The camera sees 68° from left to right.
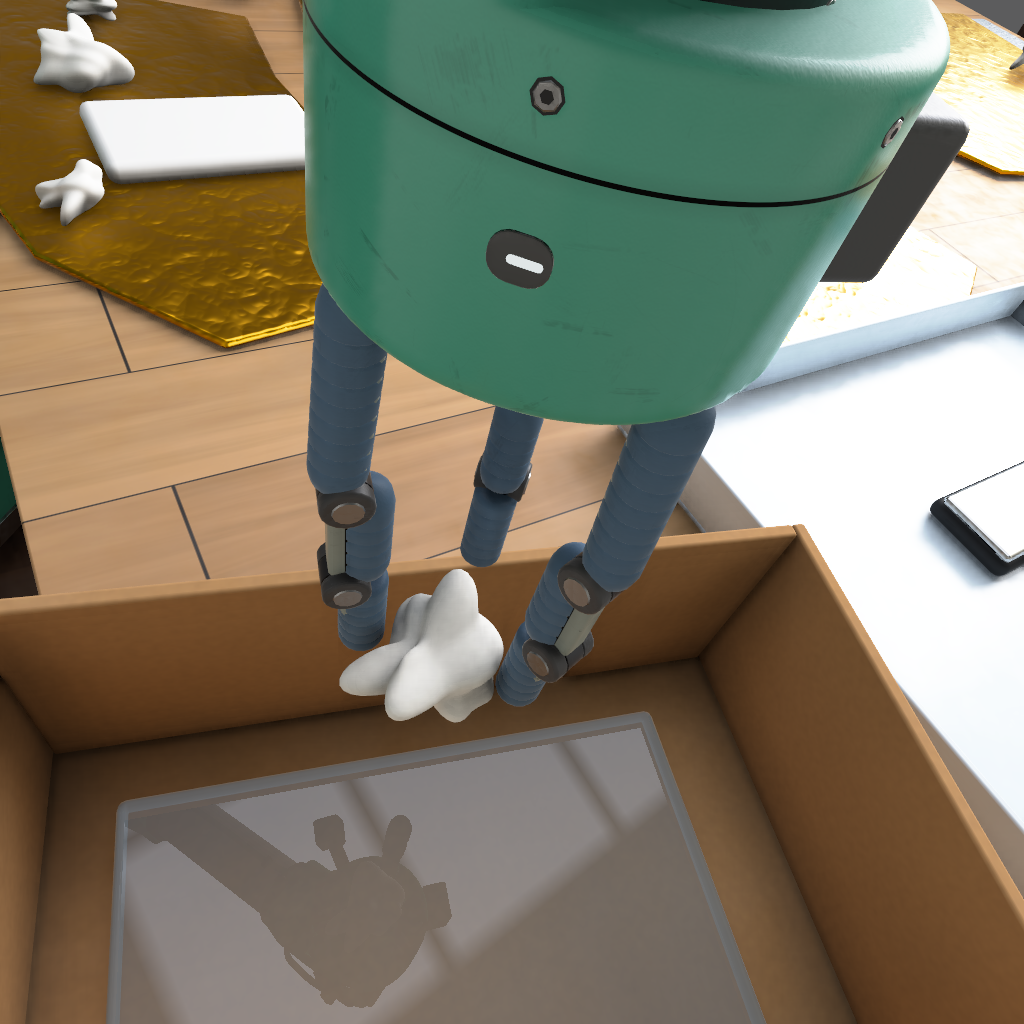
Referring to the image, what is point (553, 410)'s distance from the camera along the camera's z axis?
126mm

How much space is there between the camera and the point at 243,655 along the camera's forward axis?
1.187ft

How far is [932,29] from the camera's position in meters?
0.108

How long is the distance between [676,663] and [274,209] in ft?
1.869

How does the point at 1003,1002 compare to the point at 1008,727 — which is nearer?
the point at 1003,1002

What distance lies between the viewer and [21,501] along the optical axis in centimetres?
49.2

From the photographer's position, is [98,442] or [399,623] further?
[98,442]

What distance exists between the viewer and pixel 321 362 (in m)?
0.161

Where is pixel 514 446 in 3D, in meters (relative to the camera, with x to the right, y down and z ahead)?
(0.001, -0.021, 0.242)

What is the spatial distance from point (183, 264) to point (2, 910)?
1.704ft

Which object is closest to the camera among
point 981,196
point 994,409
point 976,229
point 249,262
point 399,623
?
point 399,623

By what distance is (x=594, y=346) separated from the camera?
115 mm

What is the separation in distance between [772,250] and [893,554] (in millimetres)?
582

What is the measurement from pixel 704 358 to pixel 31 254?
27.72 inches

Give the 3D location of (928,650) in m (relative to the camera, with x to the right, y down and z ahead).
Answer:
(0.308, 0.103, 0.562)

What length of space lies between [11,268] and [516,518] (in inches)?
18.39

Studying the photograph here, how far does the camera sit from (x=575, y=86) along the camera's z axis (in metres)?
0.087

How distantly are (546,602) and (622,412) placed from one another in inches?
3.68

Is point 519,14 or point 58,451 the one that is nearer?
point 519,14

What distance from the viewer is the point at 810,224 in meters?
0.108

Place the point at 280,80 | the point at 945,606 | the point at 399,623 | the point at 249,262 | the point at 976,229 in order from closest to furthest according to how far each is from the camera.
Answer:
the point at 399,623
the point at 945,606
the point at 249,262
the point at 280,80
the point at 976,229

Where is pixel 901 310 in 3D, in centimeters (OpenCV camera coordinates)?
(44.0, -22.8, 85.7)

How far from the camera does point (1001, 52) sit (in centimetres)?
161.2
